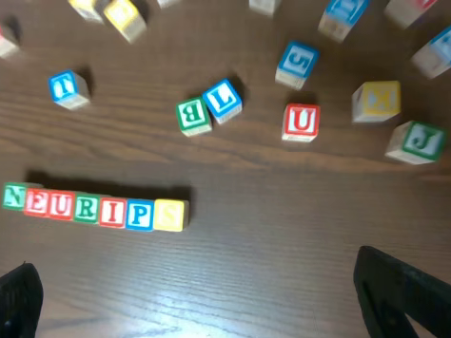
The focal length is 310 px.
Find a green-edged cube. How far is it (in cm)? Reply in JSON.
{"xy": [194, 123], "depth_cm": 31.3}
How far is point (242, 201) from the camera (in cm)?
32.8
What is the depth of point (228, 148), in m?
0.335
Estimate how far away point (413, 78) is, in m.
0.306
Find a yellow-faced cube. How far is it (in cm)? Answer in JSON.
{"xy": [168, 219], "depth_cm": 31.1}
